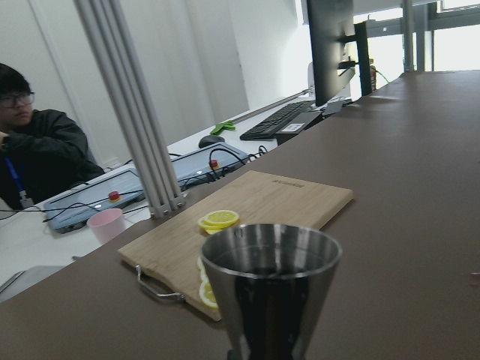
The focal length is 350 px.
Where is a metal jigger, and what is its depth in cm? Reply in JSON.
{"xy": [268, 258], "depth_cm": 14.7}
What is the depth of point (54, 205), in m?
1.04
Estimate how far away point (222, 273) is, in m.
0.11
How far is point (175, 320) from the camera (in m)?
0.42
